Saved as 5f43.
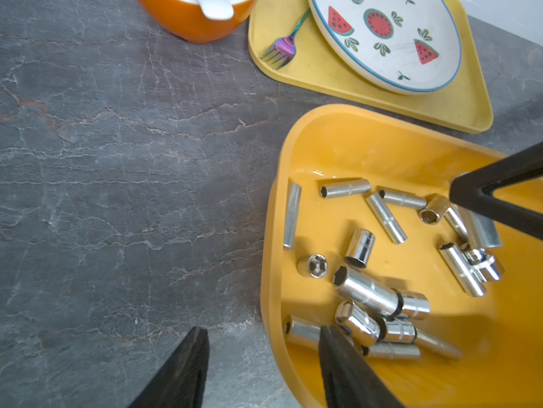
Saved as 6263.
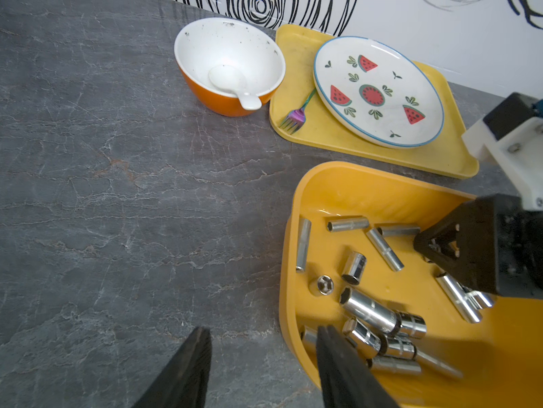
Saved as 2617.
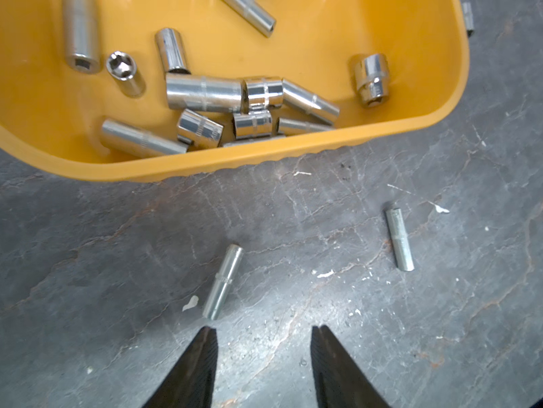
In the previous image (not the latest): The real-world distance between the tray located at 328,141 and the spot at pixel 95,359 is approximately 30.4 centimetres.
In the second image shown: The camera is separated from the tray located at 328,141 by 29.8 centimetres.
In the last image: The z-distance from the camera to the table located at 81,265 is 13.2 centimetres.
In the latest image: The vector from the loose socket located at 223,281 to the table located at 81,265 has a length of 8.6 centimetres.
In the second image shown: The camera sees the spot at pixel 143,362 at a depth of 16.4 centimetres.
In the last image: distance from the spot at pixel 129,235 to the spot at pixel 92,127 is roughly 6.5 centimetres
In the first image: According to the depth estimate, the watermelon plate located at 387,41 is 27.3 centimetres from the camera.
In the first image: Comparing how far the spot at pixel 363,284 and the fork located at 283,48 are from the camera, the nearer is the spot at pixel 363,284.
